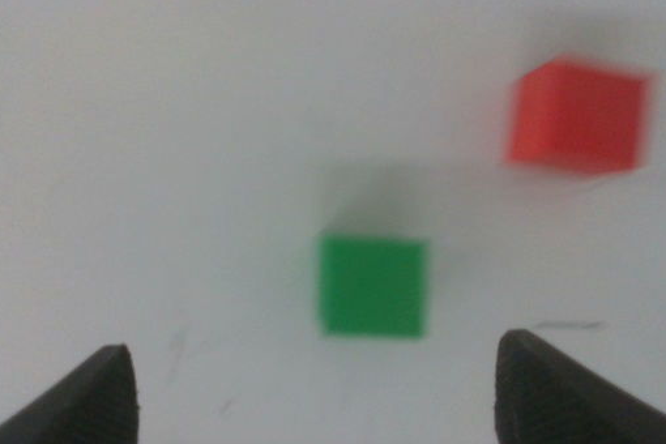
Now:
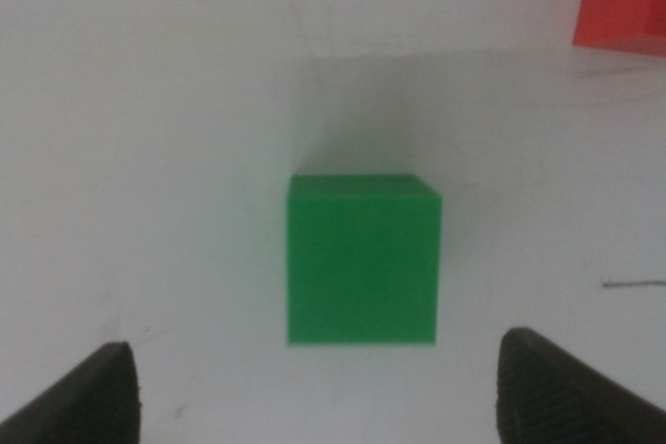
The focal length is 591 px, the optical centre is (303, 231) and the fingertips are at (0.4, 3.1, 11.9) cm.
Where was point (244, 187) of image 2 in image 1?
[285, 239]
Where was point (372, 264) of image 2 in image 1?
[382, 280]
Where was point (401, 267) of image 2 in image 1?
[401, 282]
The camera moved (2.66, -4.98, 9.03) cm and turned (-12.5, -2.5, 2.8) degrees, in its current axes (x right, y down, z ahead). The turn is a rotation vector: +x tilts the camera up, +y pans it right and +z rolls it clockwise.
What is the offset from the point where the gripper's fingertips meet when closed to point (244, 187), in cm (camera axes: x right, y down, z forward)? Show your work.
Same point in image 1: (285, 239)
Lens distortion: small
Corrected for the turn = (285, 239) rotated by (12.5, 2.5, -2.8) degrees = (308, 109)
Disparity in y = 109 − 187 = -78 px
Pixels from centre = 109 − 231 = -122 px
Depth = (focal length × move down − pixels from centre × move ahead) / disparity = (591 × (-4.98) − (-122) × 9.03) / (-78) = (-2943.18 − (-1101.66)) / (-78) = -1841.52 / (-78) = 23.6 cm
Right of the camera = (x − centre x) × depth / focal length = (244 − 303) × 23.6 / 591 = -2.4 cm
Down from the camera = (y − centre y) × depth / focal length = (187 − 231) × 23.6 / 591 = -1.8 cm
From the fingertips = (right, down, depth) − fingertips = (-2.4, -1.8, 23.6) − (0.4, 3.1, 11.9) = (-2.8, -4.9, 11.7) cm
If I closed now, would that point be between the fingertips? no
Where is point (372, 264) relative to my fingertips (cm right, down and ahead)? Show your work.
Same point in image 1: (382, 280)
Lens distortion: small
Corrected for the turn = (382, 280) rotated by (12.5, 2.5, -2.8) degrees = (408, 146)
Disparity in y = 146 − 264 = -118 px
Pixels from centre = 146 − 231 = -85 px
Depth = (focal length × move down − pixels from centre × move ahead) / disparity = (591 × (-4.98) − (-85) × 9.03) / (-118) = (-2943.18 − (-767.55)) / (-118) = -2175.63 / (-118) = 18.4 cm
Right of the camera = (x − centre x) × depth / focal length = (372 − 303) × 18.4 / 591 = 2.1 cm
Down from the camera = (y − centre y) × depth / focal length = (264 − 231) × 18.4 / 591 = 1.0 cm
From the fingertips = (right, down, depth) − fingertips = (2.1, 1.0, 18.4) − (0.4, 3.1, 11.9) = (1.7, -2.1, 6.5) cm
If I closed now, would that point be between the fingertips? no
